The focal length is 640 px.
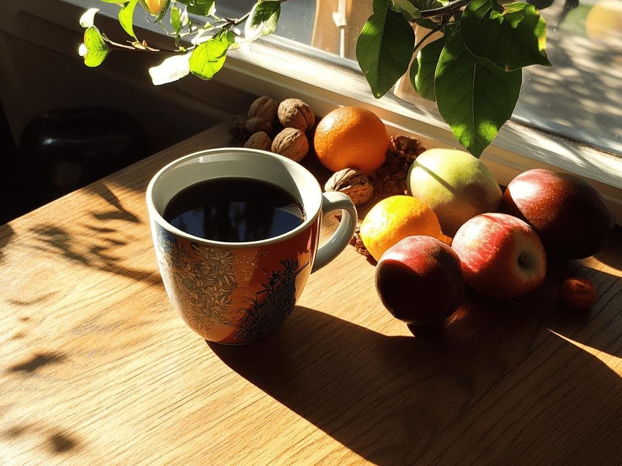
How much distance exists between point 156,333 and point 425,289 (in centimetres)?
26

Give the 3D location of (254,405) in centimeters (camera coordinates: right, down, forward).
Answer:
(-5, 15, 56)

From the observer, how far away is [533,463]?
20.6 inches

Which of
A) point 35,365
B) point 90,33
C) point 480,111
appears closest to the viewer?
point 480,111

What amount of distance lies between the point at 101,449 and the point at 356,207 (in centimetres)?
44

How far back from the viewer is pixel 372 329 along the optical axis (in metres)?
0.64

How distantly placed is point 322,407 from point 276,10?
33 cm

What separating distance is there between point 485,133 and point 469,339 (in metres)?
0.33

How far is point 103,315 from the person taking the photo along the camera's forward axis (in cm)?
63

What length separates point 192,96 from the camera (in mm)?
1094

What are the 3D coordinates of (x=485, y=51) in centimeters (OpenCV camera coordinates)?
(9, -9, 33)

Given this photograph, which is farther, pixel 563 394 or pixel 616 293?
pixel 616 293

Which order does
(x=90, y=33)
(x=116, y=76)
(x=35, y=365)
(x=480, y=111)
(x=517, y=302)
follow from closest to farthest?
1. (x=480, y=111)
2. (x=90, y=33)
3. (x=35, y=365)
4. (x=517, y=302)
5. (x=116, y=76)

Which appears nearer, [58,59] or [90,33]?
[90,33]

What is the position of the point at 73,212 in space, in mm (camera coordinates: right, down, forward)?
(-287, -25, 765)

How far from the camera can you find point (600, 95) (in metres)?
0.82

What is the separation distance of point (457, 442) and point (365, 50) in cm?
33

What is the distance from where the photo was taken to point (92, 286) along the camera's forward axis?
0.67 metres

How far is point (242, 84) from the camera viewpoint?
3.26 ft

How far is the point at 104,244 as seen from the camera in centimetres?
72

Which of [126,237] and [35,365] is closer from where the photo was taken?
[35,365]

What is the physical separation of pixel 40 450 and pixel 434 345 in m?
0.36

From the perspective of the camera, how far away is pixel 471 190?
2.39 ft
